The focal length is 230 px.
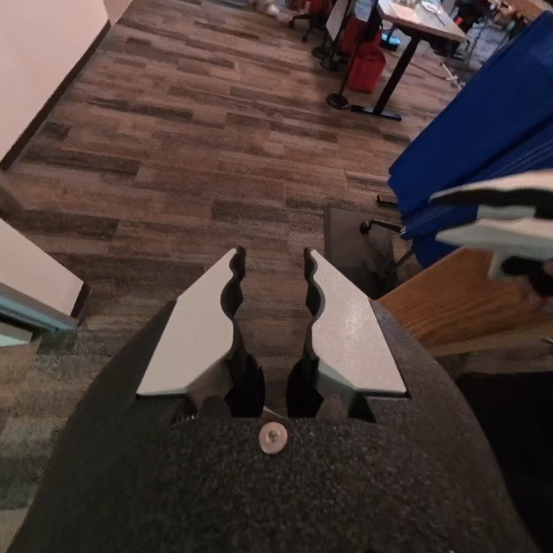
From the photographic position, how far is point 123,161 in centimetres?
155.6

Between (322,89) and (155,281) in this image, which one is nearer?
(155,281)

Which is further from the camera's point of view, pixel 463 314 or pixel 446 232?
pixel 463 314

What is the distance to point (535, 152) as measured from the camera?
0.732 metres

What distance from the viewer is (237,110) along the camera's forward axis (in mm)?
2054

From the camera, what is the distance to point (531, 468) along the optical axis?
404 millimetres

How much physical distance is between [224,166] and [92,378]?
1492 millimetres

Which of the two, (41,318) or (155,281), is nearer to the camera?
(41,318)

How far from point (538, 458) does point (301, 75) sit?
334.7 cm

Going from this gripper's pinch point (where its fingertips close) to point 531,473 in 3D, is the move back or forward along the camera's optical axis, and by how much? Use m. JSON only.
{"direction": "forward", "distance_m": 0.235}

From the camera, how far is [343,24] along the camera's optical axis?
2.704 metres

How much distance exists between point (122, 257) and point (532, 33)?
1896 millimetres

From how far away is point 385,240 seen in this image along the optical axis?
5.455ft

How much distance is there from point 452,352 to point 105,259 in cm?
153.1

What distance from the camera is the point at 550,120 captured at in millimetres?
706

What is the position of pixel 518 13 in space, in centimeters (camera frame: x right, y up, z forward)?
(258.1, 279.6, 247.1)

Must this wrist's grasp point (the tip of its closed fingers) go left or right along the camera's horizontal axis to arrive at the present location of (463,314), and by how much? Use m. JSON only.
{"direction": "right", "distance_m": 0.367}

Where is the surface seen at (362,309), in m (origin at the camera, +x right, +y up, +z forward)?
(0.033, -0.013, 0.090)

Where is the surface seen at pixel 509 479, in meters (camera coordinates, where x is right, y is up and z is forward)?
(0.391, -0.341, 0.390)

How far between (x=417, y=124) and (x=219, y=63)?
219.9cm

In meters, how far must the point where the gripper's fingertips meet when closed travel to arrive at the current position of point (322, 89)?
3.150

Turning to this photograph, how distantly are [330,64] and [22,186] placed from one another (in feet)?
10.470

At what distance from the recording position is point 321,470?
45mm

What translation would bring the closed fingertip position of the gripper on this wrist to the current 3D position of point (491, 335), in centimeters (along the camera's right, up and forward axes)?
(39.0, -12.2, 26.8)

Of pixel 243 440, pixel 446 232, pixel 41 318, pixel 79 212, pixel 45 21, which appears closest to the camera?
pixel 243 440

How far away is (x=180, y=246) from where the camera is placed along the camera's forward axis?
1353mm

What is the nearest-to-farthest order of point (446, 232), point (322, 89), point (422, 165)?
point (446, 232), point (422, 165), point (322, 89)
